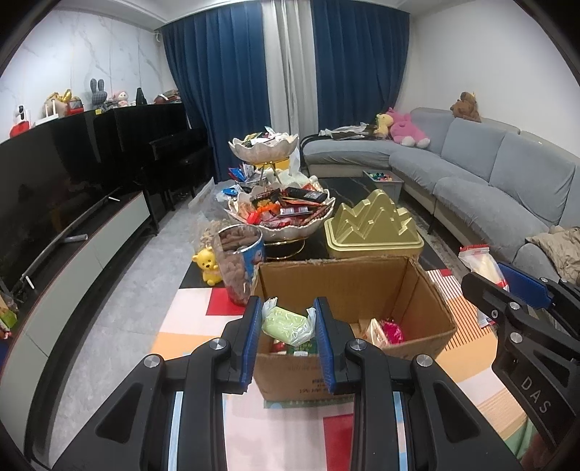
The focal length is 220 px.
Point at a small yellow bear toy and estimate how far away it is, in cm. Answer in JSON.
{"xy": [204, 257], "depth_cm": 47.8}
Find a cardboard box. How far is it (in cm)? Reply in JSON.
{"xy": [387, 287], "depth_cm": 33.1}
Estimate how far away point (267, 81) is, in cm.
200.7
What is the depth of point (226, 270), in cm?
39.9
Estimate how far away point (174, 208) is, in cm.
201.8
